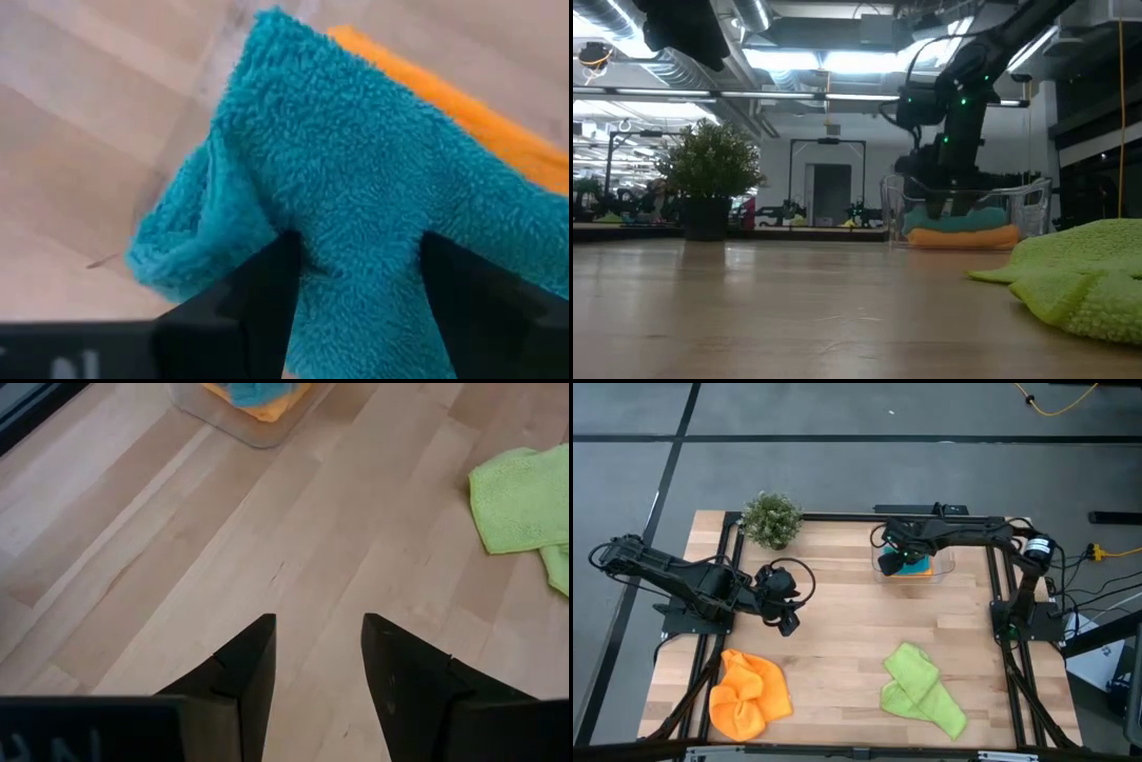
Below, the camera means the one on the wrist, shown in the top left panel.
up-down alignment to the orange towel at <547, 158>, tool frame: up: 0.8 inches
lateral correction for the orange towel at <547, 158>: right
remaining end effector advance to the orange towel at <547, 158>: 1.2 inches
